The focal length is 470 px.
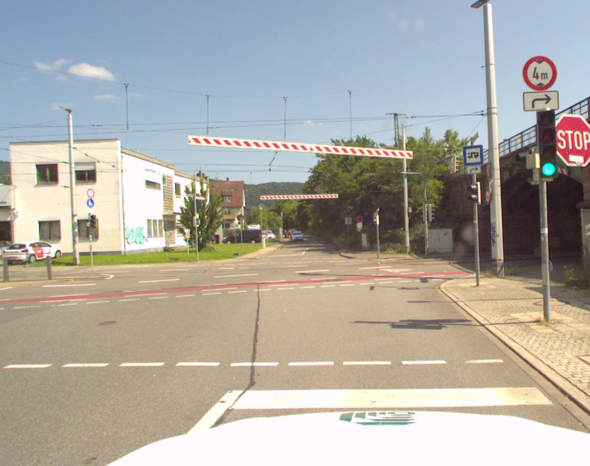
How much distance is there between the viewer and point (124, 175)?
1534 inches

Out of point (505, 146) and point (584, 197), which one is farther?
point (505, 146)

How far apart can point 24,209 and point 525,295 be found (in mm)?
38293

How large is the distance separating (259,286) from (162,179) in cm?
3266

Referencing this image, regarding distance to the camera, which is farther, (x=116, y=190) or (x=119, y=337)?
(x=116, y=190)

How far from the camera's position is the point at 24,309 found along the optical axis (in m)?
12.0

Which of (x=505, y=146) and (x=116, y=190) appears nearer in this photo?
(x=505, y=146)

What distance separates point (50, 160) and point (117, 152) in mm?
5036

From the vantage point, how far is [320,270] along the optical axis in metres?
20.3

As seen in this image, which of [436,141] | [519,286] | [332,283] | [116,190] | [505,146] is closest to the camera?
[519,286]

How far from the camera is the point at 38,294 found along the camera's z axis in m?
15.2

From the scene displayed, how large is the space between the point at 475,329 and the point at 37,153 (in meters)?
39.0

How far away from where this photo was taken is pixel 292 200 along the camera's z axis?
110 ft

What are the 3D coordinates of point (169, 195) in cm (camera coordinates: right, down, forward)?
(-1140, -353, 4706)

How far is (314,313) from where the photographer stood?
9.71 metres

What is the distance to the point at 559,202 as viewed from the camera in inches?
1348

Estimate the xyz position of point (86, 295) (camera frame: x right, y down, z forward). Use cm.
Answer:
(-584, 179, 1470)

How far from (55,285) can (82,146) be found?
22.9 meters

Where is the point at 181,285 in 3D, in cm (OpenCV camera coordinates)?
(-357, 173, 1631)

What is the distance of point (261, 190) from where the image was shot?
108 ft

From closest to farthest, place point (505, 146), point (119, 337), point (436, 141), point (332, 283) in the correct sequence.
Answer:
point (119, 337) < point (332, 283) < point (505, 146) < point (436, 141)

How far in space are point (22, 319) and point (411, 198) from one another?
28919 mm

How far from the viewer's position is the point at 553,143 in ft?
23.7
